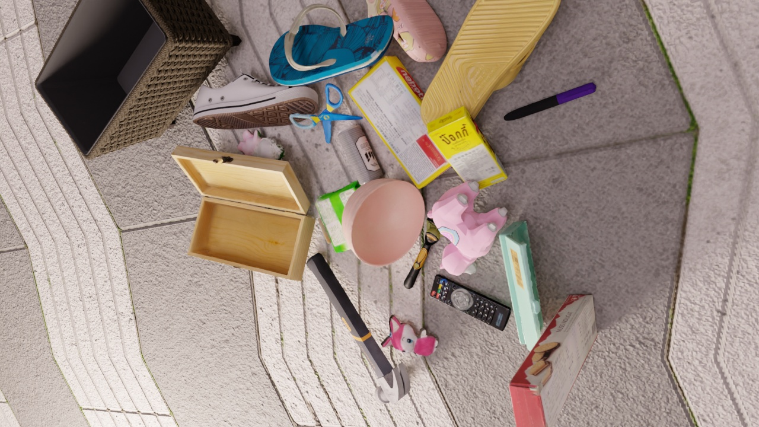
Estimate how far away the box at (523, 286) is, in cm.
81.7
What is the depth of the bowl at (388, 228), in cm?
90.3
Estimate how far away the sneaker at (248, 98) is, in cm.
97.7
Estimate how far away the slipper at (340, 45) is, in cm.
83.6
